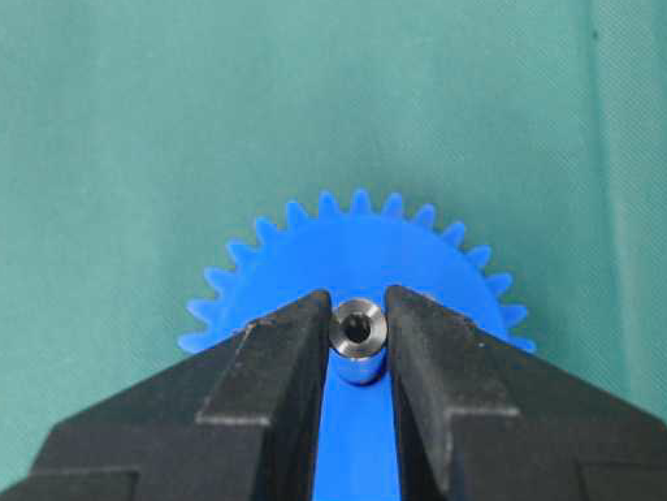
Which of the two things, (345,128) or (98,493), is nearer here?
(98,493)

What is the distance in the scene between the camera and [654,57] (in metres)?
0.254

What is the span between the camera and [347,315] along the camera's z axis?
16.2cm

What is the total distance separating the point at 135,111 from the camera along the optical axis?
0.252 meters

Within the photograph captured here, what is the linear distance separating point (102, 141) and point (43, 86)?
2.5cm

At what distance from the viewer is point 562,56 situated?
25.4 cm

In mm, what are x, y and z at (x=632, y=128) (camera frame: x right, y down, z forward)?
(89, -36, 250)

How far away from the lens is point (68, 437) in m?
0.083

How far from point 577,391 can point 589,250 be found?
0.156 m

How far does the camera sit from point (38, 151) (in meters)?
0.250

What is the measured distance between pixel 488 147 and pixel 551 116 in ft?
0.071

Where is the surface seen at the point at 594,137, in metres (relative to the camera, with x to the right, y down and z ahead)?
(0.077, -0.033, 0.249)

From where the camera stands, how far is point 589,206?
0.246m

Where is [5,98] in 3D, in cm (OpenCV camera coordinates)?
(-9.6, -4.5, 25.3)

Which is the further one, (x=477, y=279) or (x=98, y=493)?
(x=477, y=279)

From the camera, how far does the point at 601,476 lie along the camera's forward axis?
77 mm

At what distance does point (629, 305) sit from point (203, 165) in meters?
0.130

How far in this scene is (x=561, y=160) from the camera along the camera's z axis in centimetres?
24.8

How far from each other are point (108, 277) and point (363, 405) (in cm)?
9.0

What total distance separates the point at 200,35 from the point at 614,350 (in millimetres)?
152
